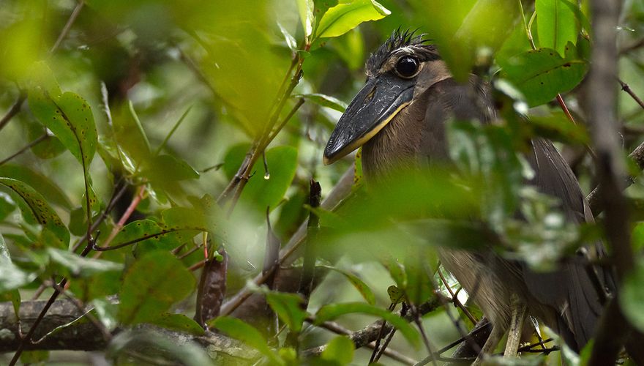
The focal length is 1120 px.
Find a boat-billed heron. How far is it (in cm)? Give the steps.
Location: (421, 137)
Endpoints: (368, 60), (590, 337)
Size in the image = √((590 - 368)² + (337 - 60)²) = 355 px
True size ≈ 24.8 cm
Depth = focal length × true size / size in the image = 1120 × 24.8 / 355 = 78.2 cm
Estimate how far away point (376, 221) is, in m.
0.47
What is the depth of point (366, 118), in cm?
82.4
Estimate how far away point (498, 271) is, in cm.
77.9
